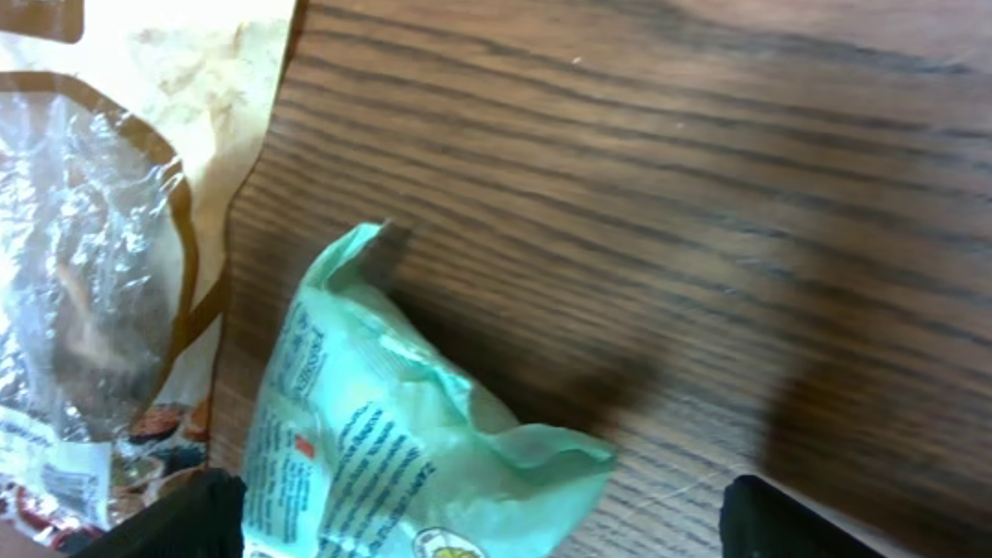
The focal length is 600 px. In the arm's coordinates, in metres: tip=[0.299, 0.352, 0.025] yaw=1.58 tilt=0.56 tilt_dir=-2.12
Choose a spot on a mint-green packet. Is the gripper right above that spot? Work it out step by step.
Mint-green packet: at (416, 496)
Where the gripper would land: (498, 499)
Gap right in the image: about -0.014 m
Gap up in the image: about -0.002 m
Image right, in the arm's axes = (cos(yaw), sin(yaw)) = (cos(1.58), sin(1.58)) = (-0.009, 1.000)
Image up, in the arm's axes = (-sin(yaw), cos(yaw)) = (-1.000, -0.009)
Move = gap right * image right + gap up * image up = -0.014 * (-0.009, 1.000) + (-0.002) * (-1.000, -0.009) = (0.002, -0.014) m
Target = tip + move = (0.299, 0.352) + (0.002, -0.014) = (0.301, 0.338) m
Length of the move = sqrt(0.002^2 + (-0.014)^2) = 0.014 m
Lined up (within 0.02 m)? 0.014 < 0.02, so yes
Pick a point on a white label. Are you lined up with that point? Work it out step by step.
White label: at (8, 441)
Where the gripper would land: (498, 499)
Gap right in the image: about -0.152 m
Gap up in the image: about -0.021 m (measured in the arm's xy plane; from this camera angle, the point appears above the landing spot)
Image right, in the arm's axes = (cos(yaw), sin(yaw)) = (cos(1.58), sin(1.58)) = (-0.009, 1.000)
Image up, in the arm's axes = (-sin(yaw), cos(yaw)) = (-1.000, -0.009)
Move = gap right * image right + gap up * image up = -0.152 * (-0.009, 1.000) + (-0.021) * (-1.000, -0.009) = (0.022, -0.152) m
Target = tip + move = (0.299, 0.352) + (0.022, -0.152) = (0.321, 0.200) m
Length of the move = sqrt(0.022^2 + (-0.152)^2) = 0.154 m
Lined up (within 0.02 m)? 0.154 >= 0.02, so no
